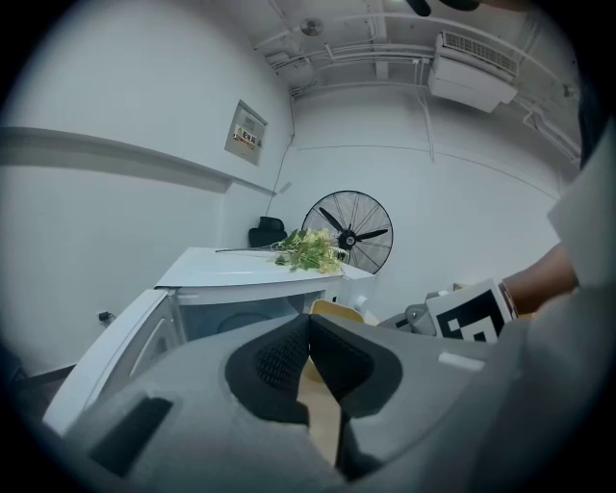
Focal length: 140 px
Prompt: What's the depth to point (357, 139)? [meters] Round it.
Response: 1.49 m

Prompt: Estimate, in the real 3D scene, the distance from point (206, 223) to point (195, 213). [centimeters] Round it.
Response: 14 cm

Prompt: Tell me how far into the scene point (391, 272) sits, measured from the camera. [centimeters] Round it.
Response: 145 cm

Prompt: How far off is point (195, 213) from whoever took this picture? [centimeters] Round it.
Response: 104 cm

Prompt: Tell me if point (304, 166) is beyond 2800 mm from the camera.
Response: no

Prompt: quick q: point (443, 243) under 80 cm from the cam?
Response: no

